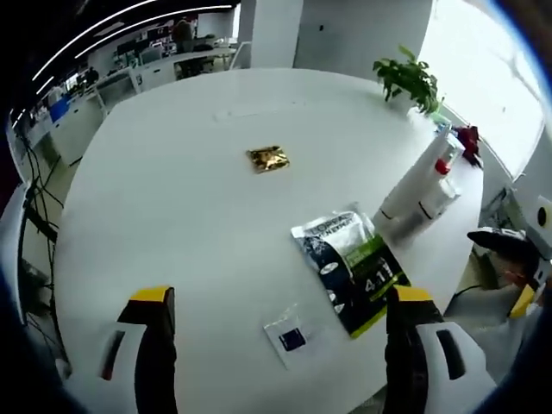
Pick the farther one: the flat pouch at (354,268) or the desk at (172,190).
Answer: The desk
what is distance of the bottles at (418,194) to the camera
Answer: 6.8 inches
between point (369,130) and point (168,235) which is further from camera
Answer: Point (369,130)
